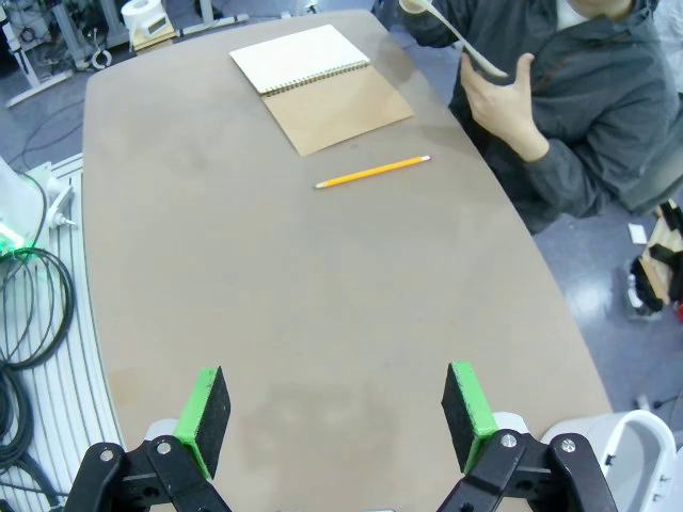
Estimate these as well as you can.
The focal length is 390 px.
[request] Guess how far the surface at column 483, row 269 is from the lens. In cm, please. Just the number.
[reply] 48.7
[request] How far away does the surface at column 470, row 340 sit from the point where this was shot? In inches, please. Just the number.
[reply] 17.6
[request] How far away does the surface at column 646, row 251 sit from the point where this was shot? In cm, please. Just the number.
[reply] 162.1
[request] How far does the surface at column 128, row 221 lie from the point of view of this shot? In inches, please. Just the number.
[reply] 18.3
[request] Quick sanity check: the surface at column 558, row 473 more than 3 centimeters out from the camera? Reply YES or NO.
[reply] YES
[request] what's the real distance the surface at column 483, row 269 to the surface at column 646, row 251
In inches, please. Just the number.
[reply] 72.6
